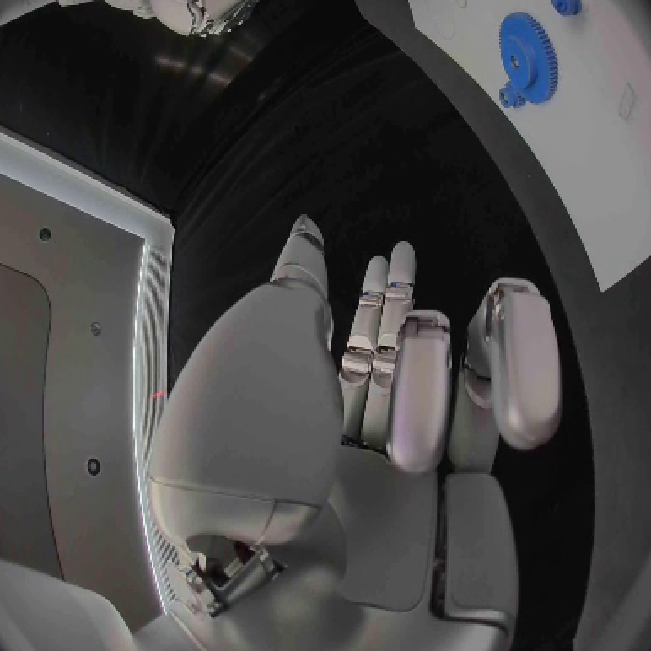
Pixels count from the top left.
Depth estimate for point [118, 393], please.
104.3 centimeters
Is point [117, 316] further back in the scene than point [324, 167]?
yes
Depth-wise, which is further back, point [157, 380] or point [282, 218]?
point [157, 380]
Looking at this photo, would you say point [371, 225] is nearer to the camera than point [191, 218]?
yes
How far is point [118, 393] from point [324, 167]?
151.3 centimeters
Distance from point [157, 380] to point [191, 218]?
92.4 centimeters
